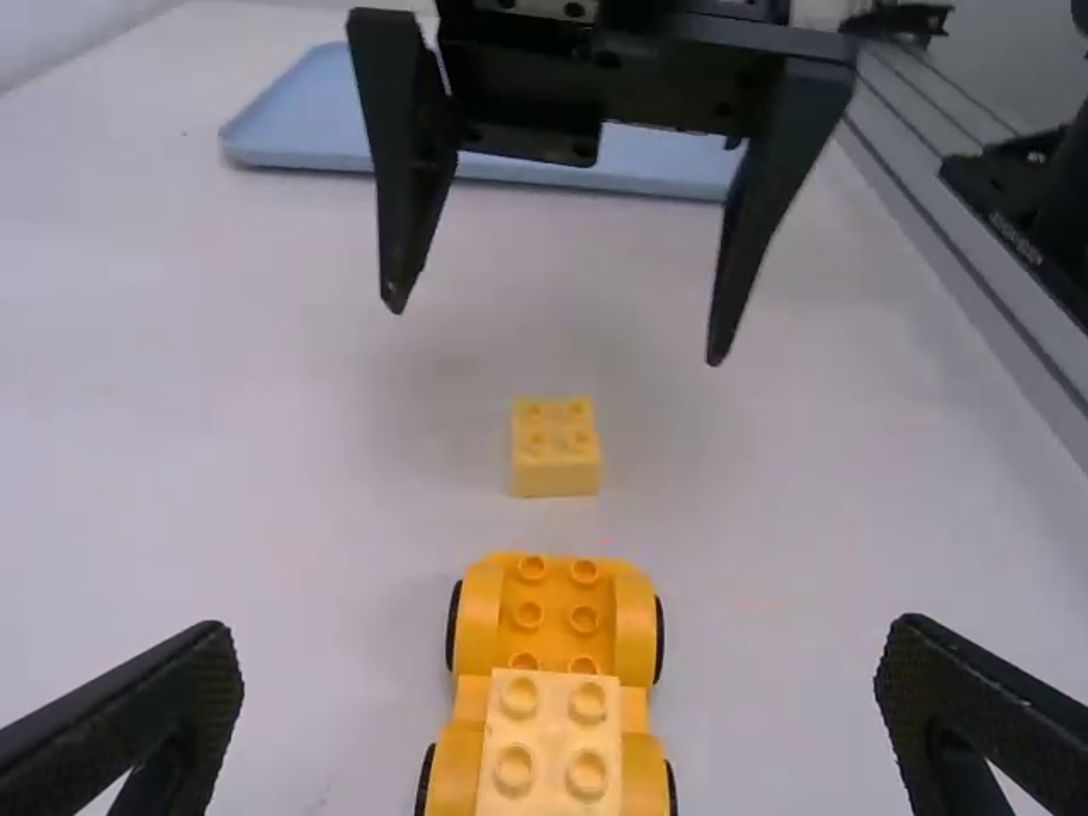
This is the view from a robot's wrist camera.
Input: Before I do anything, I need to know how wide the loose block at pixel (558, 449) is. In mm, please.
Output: Around 34 mm, I'd say.
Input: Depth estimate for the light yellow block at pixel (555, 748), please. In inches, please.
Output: Roughly 5.9 in.
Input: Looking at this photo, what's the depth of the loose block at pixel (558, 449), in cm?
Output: That's 24.7 cm.
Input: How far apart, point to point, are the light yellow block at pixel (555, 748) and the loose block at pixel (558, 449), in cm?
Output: That's roughly 11.7 cm.
